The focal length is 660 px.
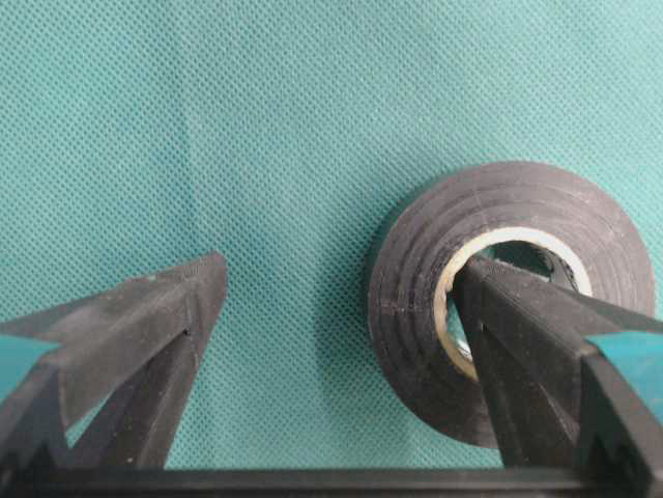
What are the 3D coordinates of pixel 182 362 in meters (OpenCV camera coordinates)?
(-0.030, 0.025, 0.142)

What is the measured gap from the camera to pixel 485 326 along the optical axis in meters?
0.131

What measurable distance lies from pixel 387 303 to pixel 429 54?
61mm

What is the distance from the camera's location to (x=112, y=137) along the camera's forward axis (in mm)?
157

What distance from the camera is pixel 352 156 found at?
161mm

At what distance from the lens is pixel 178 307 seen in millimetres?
136

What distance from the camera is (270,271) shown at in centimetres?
16.2

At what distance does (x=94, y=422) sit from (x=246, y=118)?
0.249ft

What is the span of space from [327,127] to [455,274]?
0.047m

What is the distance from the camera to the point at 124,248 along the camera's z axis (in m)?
0.160

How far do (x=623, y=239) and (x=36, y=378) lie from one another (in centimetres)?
12.3

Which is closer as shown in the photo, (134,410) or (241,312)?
(134,410)

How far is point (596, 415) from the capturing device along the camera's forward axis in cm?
8.8

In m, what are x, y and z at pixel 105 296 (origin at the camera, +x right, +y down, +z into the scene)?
(-0.041, 0.010, 0.126)

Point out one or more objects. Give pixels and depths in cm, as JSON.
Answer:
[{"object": "black tape roll", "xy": [414, 312], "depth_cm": 14.8}]

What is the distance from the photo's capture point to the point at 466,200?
0.147 metres

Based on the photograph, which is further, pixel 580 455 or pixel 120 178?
pixel 120 178

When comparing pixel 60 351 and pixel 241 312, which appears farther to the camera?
pixel 241 312
